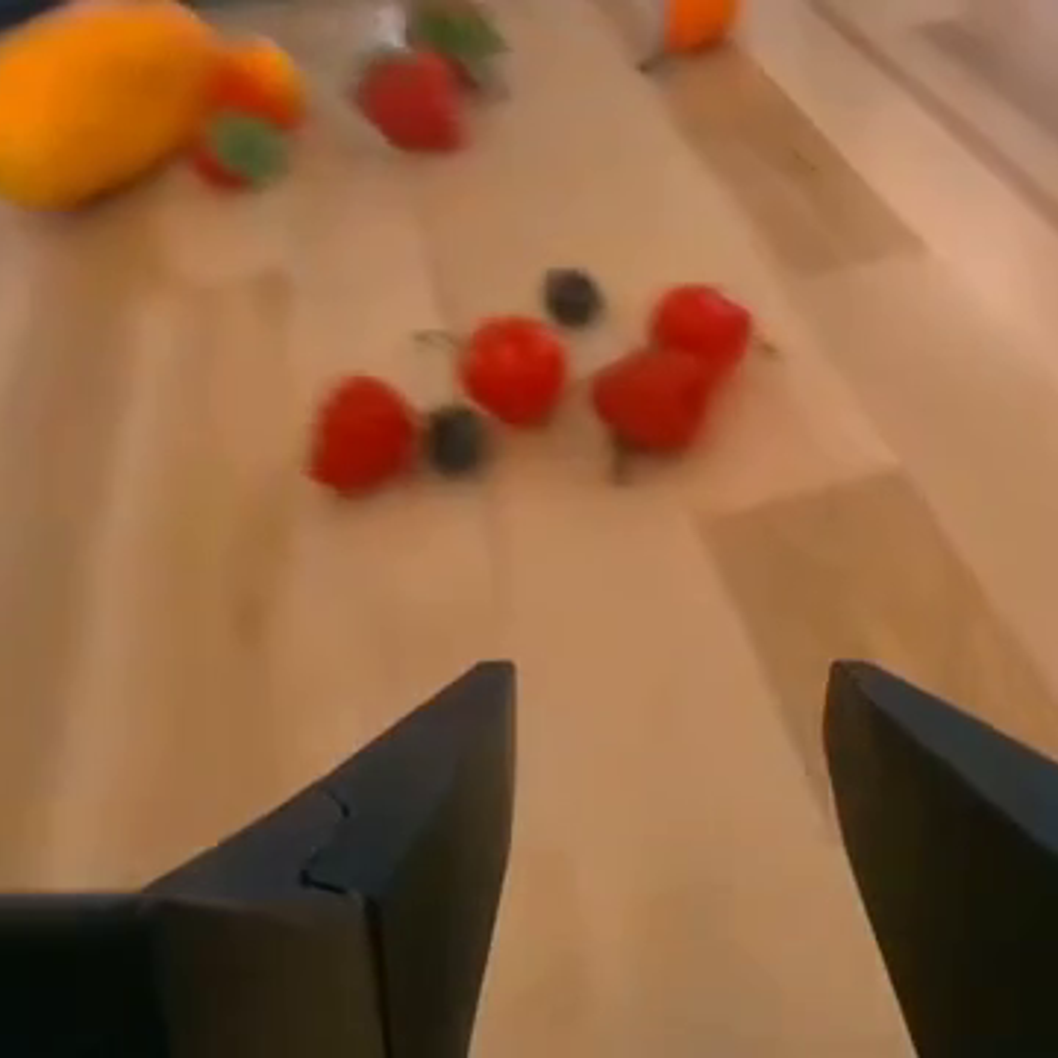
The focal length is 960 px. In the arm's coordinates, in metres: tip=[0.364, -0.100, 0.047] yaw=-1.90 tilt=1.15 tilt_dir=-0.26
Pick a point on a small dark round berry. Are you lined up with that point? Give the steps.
Small dark round berry: at (571, 292)
Where the gripper would land if it went straight down: (716, 909)
Error right in the image: about -0.024 m
Error up in the image: about 0.156 m
Image right, in the arm's axes = (cos(yaw), sin(yaw)) = (cos(-1.90), sin(-1.90)) = (-0.323, -0.946)
Image up, in the arm's axes = (-sin(yaw), cos(yaw)) = (0.946, -0.323)
Move = error right * image right + error up * image up = -0.024 * (-0.323, -0.946) + 0.156 * (0.946, -0.323) = (0.155, -0.028) m
Goal = tip + move = (0.364, -0.100) + (0.155, -0.028) = (0.519, -0.128) m
Length of the move = sqrt(0.155^2 + (-0.028)^2) = 0.158 m
Lined up (within 0.02 m)? 0.158 >= 0.02, so no
